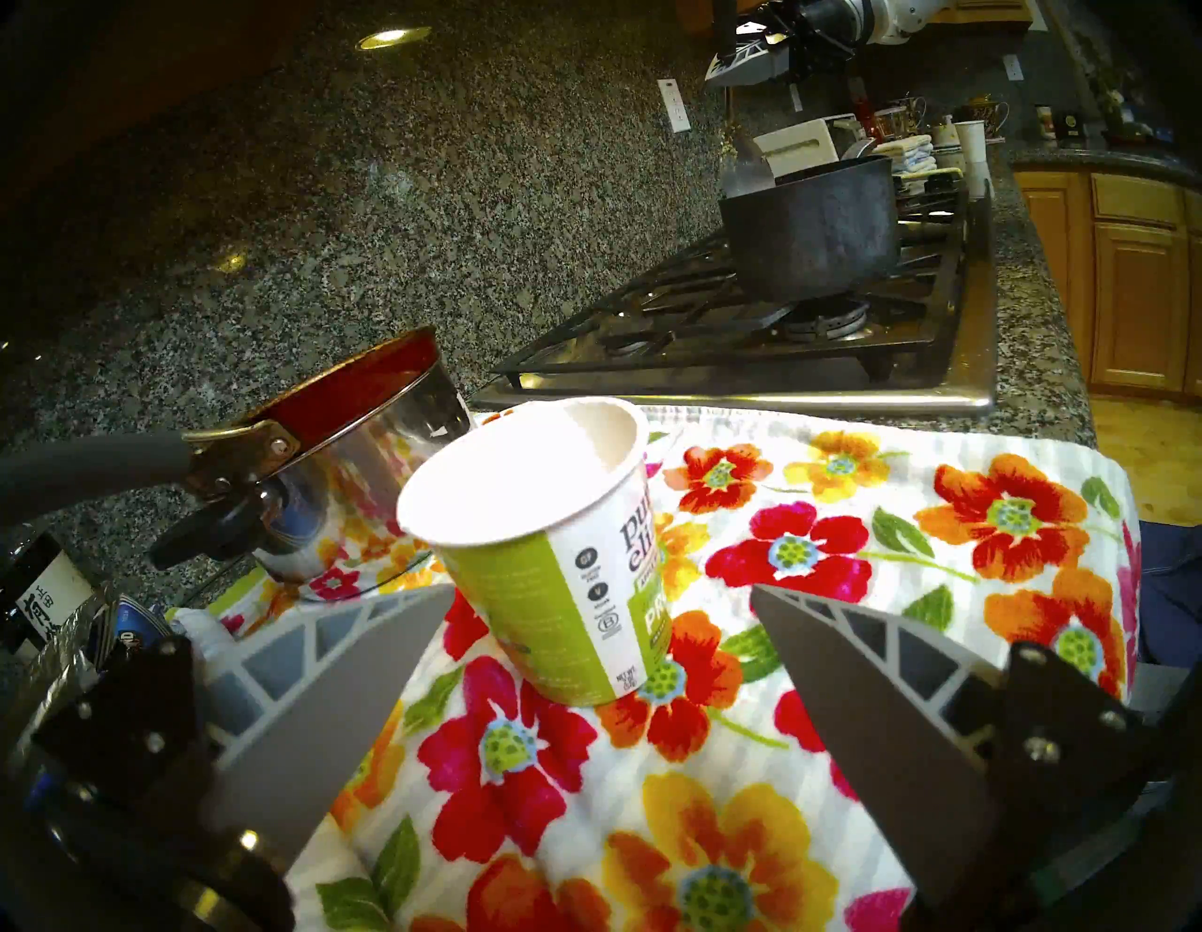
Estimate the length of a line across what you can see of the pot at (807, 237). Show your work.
Real span ≈ 13.4 cm
Opposite edges: (731, 253), (896, 213)
Apparent span = √((896 − 731)² + (253 − 213)²) = 170 px
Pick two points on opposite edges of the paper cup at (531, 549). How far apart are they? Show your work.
Real span ≈ 11.3 cm
Opposite edges: (515, 410), (548, 698)
Apparent span = √((548 − 515)² + (698 − 410)²) = 290 px
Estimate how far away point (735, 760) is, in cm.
13.5
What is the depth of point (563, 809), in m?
0.137
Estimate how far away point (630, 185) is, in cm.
80.4
